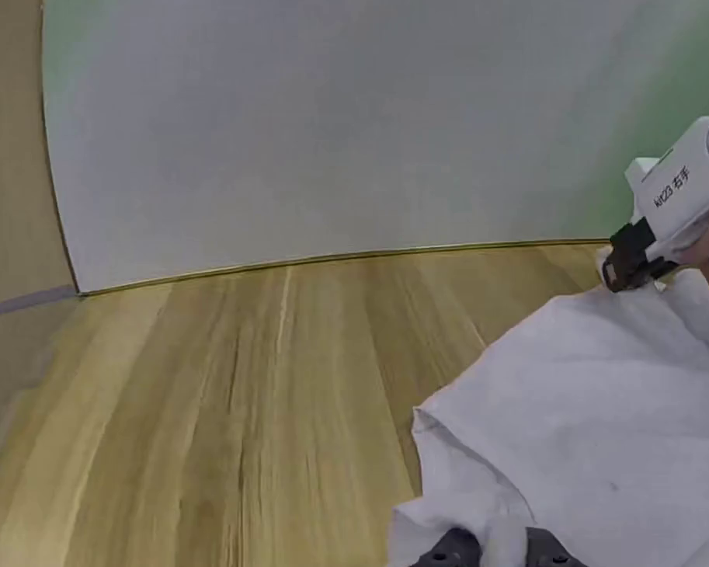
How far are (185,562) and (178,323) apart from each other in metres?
0.26

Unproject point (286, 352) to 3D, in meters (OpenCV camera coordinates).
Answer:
(-0.057, 0.055, 0.366)

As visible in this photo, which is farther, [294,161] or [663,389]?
[294,161]

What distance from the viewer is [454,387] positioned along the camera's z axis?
287 mm

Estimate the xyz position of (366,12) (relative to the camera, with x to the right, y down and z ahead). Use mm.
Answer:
(-7, -283, 418)

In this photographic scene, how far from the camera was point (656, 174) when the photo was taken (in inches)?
11.00

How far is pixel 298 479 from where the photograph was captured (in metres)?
0.25

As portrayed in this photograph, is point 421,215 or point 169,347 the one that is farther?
point 421,215

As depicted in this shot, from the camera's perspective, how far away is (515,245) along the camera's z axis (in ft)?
1.74

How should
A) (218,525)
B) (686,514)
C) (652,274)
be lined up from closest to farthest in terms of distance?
(686,514) → (218,525) → (652,274)

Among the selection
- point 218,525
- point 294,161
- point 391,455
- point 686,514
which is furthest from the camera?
point 294,161

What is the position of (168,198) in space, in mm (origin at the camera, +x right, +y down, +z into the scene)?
(-213, -97, 482)

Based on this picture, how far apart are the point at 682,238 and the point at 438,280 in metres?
0.25

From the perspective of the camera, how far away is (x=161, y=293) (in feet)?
1.62

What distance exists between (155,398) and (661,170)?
428 mm

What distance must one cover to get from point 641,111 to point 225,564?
2.048 feet

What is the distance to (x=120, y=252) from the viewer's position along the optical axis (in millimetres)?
500

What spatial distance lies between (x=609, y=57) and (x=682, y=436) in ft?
1.49

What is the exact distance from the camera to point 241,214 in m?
0.50

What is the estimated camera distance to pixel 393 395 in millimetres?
302

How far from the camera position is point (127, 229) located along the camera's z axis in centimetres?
49.1

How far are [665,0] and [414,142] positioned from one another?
38.1 cm
